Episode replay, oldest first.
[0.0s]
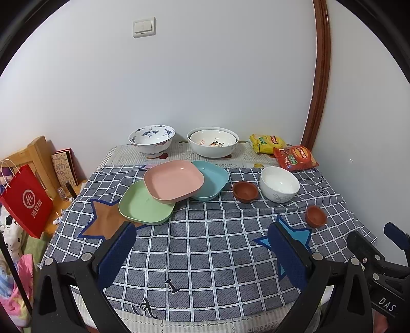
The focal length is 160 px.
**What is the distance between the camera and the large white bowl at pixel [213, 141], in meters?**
0.65m.

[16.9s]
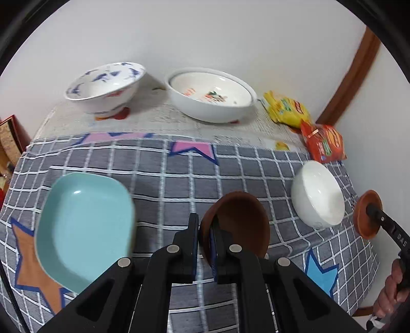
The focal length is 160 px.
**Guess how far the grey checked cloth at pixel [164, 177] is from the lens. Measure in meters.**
That's 0.22m.

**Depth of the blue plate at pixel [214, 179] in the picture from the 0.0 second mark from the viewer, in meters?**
Approximately 0.47m.

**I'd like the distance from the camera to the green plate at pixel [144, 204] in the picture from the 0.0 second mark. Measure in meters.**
The depth is 0.39m.

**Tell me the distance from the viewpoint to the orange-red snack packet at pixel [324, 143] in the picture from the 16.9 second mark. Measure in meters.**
I'd say 0.30m.

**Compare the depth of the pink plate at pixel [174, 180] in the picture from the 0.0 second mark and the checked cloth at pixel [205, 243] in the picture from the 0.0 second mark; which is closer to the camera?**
The nearer one is the checked cloth.

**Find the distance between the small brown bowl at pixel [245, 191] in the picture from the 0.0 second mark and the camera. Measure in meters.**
I'd say 0.43m.

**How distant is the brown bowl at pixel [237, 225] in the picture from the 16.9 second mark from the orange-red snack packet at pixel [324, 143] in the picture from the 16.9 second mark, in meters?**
0.34m

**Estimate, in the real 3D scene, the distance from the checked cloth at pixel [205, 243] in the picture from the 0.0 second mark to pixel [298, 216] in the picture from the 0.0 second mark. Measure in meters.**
It's about 0.26m.

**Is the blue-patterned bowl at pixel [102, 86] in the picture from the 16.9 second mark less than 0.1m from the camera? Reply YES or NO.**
NO

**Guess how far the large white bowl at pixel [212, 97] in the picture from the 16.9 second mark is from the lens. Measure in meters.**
It's about 0.35m away.

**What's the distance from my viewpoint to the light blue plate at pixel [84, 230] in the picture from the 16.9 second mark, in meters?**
It's 0.15m away.

